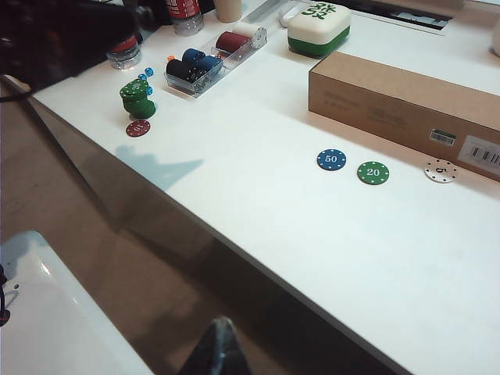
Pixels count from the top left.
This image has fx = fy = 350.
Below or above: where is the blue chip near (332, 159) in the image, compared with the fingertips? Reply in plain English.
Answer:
The blue chip near (332, 159) appears above the fingertips in the image.
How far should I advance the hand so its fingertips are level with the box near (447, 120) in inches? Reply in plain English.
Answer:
13.3 inches along the approach axis.
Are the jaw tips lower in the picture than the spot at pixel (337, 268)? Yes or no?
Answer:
Yes.
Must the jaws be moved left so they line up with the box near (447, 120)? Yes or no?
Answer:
no
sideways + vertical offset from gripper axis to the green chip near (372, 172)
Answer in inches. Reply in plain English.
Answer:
It's 6.0 inches to the right and 5.5 inches down.
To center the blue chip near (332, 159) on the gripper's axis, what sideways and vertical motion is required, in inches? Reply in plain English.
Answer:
To center the blue chip near (332, 159) on the tool axis, the gripper moves 4.2 inches to the right and 5.4 inches down.
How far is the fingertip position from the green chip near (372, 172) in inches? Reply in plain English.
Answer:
15.5 inches from the fingertips.
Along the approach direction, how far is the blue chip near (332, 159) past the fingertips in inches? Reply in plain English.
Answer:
That'd be 14.3 inches.
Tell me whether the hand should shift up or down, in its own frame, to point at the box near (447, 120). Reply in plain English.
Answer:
To aim directly at the box near (447, 120), the end effector must shift, in its own frame, down.
